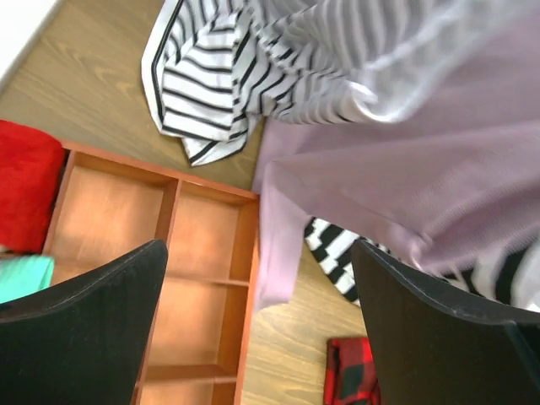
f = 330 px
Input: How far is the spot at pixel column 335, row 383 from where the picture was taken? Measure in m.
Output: Depth: 0.397 m.
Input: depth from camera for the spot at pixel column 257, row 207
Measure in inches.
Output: Approximately 12.9 in.
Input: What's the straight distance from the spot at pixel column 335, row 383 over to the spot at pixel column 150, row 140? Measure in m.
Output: roughly 0.349 m
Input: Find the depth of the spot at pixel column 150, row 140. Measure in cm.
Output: That's 32.6 cm.
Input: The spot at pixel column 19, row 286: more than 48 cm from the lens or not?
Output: No.
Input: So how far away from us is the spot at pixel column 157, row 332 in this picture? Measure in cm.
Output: Looks like 30.2 cm.
